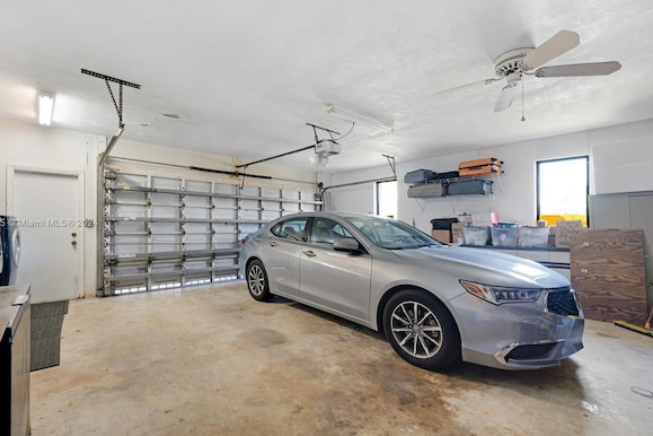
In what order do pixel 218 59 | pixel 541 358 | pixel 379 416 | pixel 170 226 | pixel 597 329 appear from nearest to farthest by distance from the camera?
pixel 379 416 < pixel 541 358 < pixel 218 59 < pixel 597 329 < pixel 170 226

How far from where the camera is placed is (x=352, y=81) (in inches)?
122

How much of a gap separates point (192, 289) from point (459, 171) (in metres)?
5.58

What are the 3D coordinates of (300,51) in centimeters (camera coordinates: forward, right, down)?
(256, -23, -144)

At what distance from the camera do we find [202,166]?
6.20 metres

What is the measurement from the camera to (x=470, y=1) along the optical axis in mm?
2048

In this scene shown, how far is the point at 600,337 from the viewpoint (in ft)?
10.5

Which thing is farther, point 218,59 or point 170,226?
point 170,226

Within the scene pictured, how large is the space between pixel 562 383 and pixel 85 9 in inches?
170

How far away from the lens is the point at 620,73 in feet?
10.1

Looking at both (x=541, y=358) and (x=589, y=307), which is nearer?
(x=541, y=358)

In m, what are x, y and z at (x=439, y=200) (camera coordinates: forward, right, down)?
(6.46, 2.43, -0.38)

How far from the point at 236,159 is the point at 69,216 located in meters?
3.25

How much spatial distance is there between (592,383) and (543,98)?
10.0 feet

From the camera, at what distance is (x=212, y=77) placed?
2991mm

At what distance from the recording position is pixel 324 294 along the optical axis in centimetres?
317

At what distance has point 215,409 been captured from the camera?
1.76 m

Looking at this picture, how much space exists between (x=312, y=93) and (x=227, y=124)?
1.75 metres

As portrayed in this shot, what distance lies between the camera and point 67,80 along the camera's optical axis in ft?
9.72

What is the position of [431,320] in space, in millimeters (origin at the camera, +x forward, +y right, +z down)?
(2352, 828, 814)

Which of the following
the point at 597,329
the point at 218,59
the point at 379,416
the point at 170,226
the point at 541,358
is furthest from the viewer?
the point at 170,226

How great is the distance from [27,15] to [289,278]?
3191 mm

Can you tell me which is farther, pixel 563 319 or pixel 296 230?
pixel 296 230
